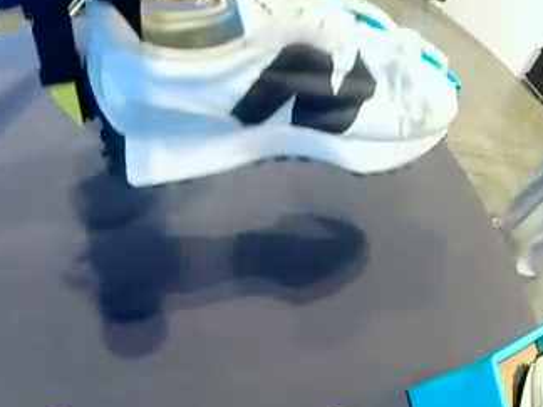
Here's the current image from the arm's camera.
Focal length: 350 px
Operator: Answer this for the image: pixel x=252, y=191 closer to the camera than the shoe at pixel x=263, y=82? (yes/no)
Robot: no
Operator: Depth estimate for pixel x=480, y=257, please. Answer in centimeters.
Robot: Roughly 50.9 cm.
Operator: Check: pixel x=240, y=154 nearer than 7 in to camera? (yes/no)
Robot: no
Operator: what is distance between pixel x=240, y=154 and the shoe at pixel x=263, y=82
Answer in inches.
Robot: Straight line: 2.0 in.
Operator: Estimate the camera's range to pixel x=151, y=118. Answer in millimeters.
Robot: 193 mm.
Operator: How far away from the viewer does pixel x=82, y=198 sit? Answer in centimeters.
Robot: Depth: 41.0 cm.
